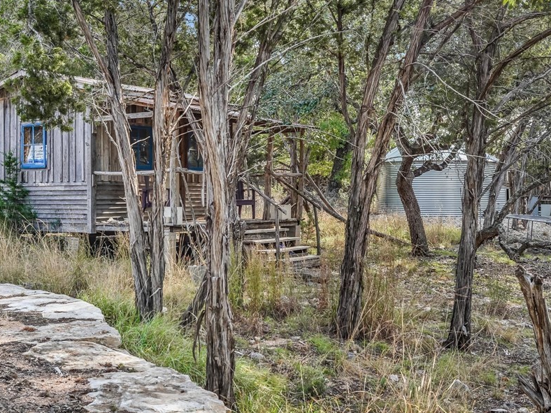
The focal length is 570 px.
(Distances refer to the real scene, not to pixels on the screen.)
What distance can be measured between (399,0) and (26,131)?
10.4 meters

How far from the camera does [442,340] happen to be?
6.22 metres

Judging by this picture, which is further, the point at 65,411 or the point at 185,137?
the point at 185,137

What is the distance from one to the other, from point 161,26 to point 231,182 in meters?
2.83

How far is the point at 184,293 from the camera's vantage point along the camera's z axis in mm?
6941

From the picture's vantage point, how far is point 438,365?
17.4ft

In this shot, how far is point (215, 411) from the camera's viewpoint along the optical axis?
285cm

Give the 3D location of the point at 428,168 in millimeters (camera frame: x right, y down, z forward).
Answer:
(3248, -816, 12054)

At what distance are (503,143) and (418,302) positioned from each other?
12.9 ft

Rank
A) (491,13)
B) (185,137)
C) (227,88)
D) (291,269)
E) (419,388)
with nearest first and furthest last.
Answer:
1. (227,88)
2. (419,388)
3. (491,13)
4. (291,269)
5. (185,137)

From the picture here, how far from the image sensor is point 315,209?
415 inches

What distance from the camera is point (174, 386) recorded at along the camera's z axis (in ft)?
10.2

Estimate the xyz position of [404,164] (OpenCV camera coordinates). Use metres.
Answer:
(2.85, -0.93, 12.57)

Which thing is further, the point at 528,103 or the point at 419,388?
the point at 528,103

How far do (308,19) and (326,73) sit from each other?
312 cm

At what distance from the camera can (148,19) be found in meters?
6.45

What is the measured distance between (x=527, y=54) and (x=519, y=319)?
4080 mm

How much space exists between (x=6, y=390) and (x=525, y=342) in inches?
226

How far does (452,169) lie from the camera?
2216cm

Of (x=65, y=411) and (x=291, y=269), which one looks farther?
(x=291, y=269)

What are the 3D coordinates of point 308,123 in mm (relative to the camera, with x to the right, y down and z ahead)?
(677, -1733, 11816)

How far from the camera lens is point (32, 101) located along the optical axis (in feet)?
16.6

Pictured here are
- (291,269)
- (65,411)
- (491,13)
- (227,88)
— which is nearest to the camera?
(65,411)
